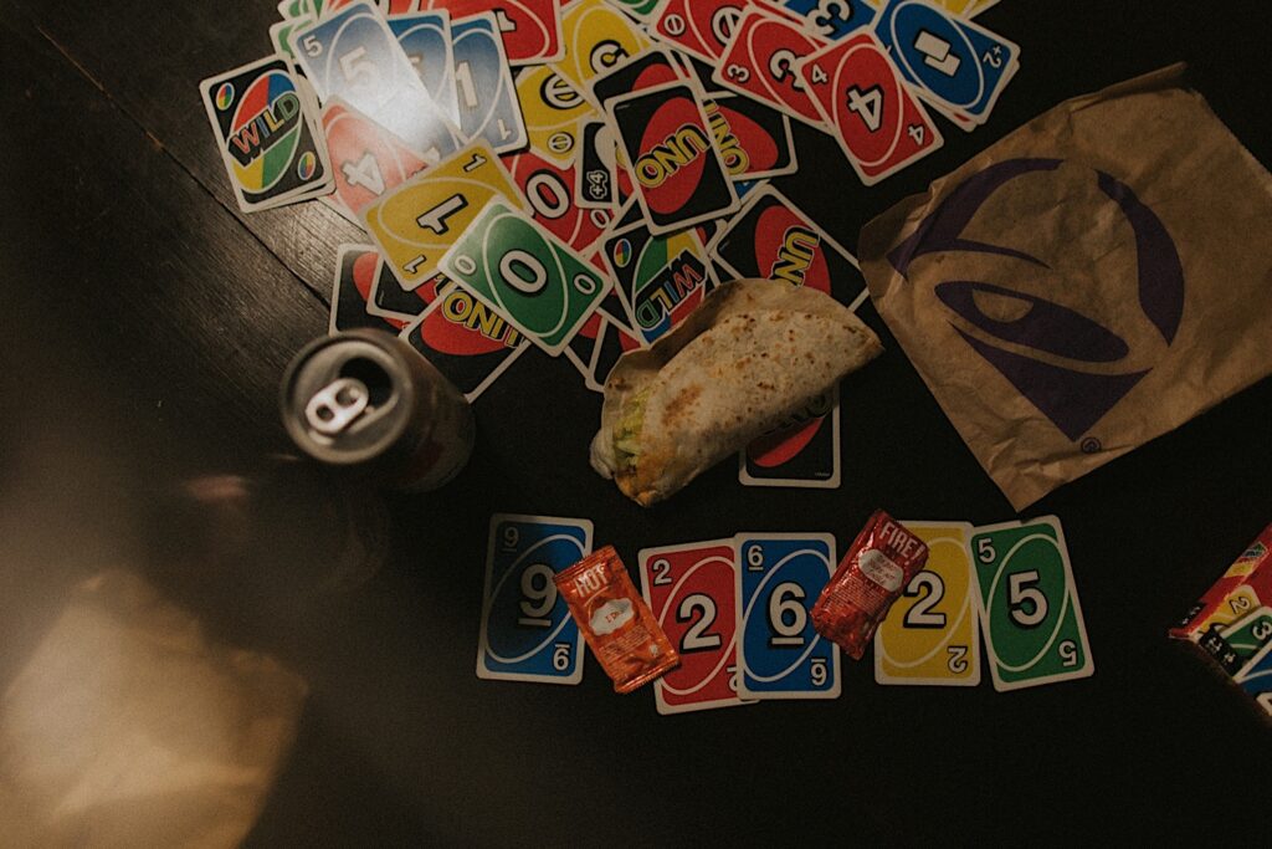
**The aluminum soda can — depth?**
approximately 41.4 cm

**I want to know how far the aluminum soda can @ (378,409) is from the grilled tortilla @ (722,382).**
approximately 18.0 cm

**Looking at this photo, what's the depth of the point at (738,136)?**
approximately 52.7 cm

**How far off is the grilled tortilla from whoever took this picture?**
approximately 49.8 cm

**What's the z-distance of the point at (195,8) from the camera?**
approximately 54.0 cm

